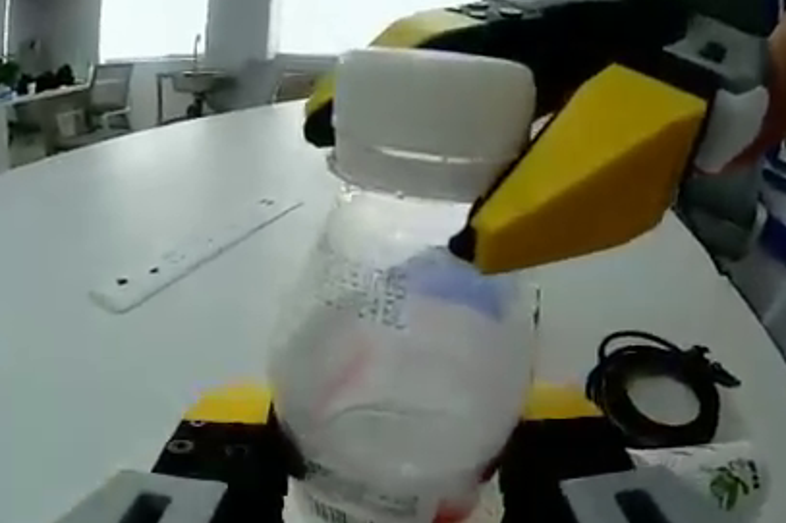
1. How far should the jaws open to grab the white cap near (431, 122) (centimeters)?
~3.0 cm
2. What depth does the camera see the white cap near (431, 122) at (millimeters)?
~56 mm
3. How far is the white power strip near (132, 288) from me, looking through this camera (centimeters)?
~28.7 cm
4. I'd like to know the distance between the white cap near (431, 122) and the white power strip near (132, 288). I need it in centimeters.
~33.4 cm
